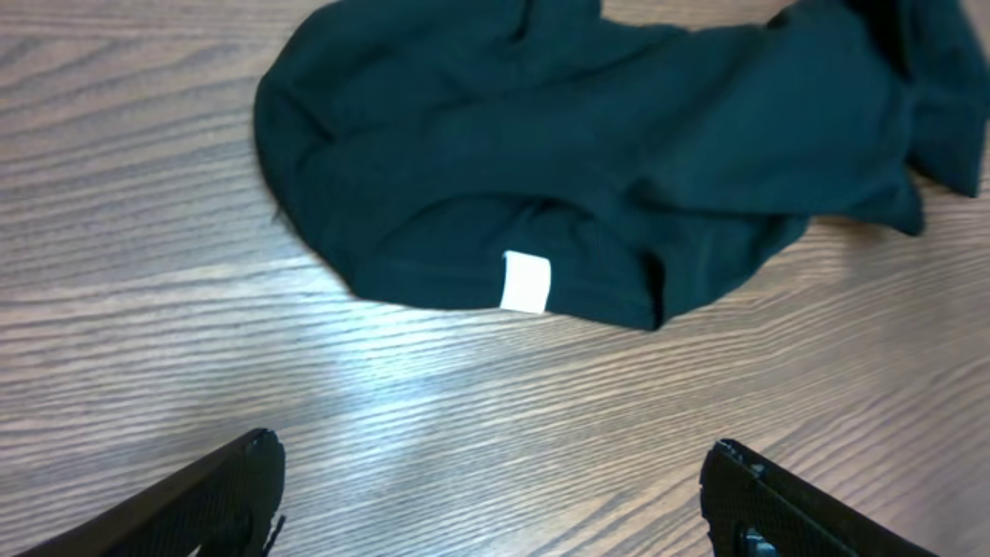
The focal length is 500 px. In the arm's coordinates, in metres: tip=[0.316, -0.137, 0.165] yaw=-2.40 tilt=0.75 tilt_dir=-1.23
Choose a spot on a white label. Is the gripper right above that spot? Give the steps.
White label: pixel (528, 268)
Where the gripper would land: (376, 415)
Gap right in the picture ≈ 0.081 m
Gap up in the picture ≈ 0.082 m
Picture right, in the arm's axes = (cos(yaw), sin(yaw)) = (cos(-2.40), sin(-2.40)) = (-0.737, -0.675)
Picture up, in the arm's axes = (-sin(yaw), cos(yaw)) = (0.675, -0.737)
Move = gap right * picture right + gap up * picture up = 0.081 * (-0.737, -0.675) + 0.082 * (0.675, -0.737) = (-0.004, -0.115) m
Target = tip + move = (0.316, -0.137) + (-0.004, -0.115) = (0.312, -0.252) m
Length of the move = sqrt((-0.004)^2 + (-0.115)^2) = 0.115 m
Lined up (within 0.02 m)? 0.115 >= 0.02, so no
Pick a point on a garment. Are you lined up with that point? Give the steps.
Garment: pixel (483, 129)
Where the gripper would land: (376, 415)
Gap right in the picture ≈ 0.049 m
Gap up in the picture ≈ 0.161 m
Picture right, in the arm's axes = (cos(yaw), sin(yaw)) = (cos(-2.40), sin(-2.40)) = (-0.737, -0.675)
Picture up, in the arm's axes = (-sin(yaw), cos(yaw)) = (0.675, -0.737)
Move = gap right * picture right + gap up * picture up = 0.049 * (-0.737, -0.675) + 0.161 * (0.675, -0.737) = (0.073, -0.152) m
Target = tip + move = (0.316, -0.137) + (0.073, -0.152) = (0.389, -0.289) m
Length of the move = sqrt(0.073^2 + (-0.152)^2) = 0.169 m
Lined up (within 0.02 m)? 0.169 >= 0.02, so no
